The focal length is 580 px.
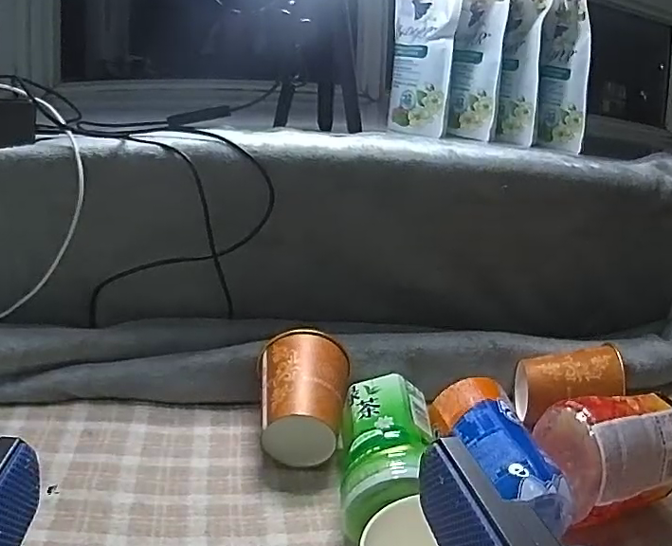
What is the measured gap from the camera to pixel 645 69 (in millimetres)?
1368

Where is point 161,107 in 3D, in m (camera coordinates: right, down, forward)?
(-0.354, -0.348, 1.145)

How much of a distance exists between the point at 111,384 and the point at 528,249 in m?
0.383

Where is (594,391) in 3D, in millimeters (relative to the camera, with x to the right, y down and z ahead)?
(210, 91, 429)

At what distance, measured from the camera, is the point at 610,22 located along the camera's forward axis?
1.303m

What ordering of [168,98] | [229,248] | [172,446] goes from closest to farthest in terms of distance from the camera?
[172,446] < [229,248] < [168,98]

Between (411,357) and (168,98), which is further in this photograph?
(168,98)

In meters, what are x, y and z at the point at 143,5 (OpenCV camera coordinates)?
(-0.386, -0.573, 1.097)

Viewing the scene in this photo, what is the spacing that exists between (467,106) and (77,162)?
1.465 ft

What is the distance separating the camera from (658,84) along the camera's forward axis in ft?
4.553

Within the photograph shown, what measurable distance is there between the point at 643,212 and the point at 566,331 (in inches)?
5.70

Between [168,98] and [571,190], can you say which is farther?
[168,98]

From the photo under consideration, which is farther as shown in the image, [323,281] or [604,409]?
[323,281]

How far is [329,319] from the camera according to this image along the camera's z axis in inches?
19.97

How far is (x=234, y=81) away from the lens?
1.205m

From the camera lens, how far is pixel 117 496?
341mm

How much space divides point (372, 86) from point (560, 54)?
2.088ft

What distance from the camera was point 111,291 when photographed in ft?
1.508

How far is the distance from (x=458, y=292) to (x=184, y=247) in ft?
0.802

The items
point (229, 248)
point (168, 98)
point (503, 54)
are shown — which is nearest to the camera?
point (229, 248)

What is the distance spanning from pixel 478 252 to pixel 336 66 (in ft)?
0.697

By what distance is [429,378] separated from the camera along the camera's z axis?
47.9 centimetres

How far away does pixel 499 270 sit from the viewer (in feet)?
1.717
